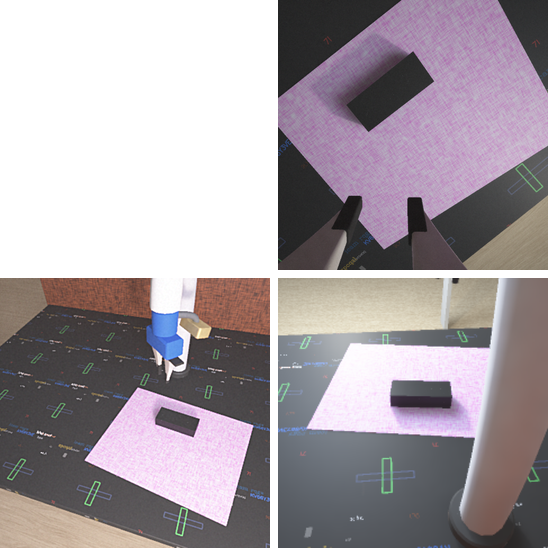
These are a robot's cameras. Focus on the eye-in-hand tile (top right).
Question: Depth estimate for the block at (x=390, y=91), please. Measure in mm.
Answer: Roughly 296 millimeters

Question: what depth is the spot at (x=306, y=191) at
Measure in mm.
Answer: Roughly 352 millimeters

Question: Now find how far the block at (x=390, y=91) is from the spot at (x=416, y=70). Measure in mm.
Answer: Roughly 50 millimeters

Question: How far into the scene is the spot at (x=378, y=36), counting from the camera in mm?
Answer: Roughly 308 millimeters

